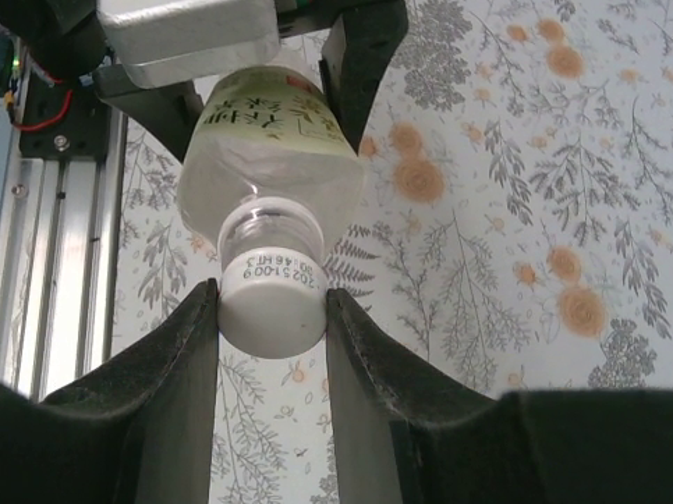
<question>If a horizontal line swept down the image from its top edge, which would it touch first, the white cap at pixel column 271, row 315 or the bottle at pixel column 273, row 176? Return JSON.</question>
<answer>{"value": "the bottle"}</answer>
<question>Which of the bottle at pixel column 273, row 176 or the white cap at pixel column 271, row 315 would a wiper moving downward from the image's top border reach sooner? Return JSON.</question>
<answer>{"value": "the bottle"}</answer>
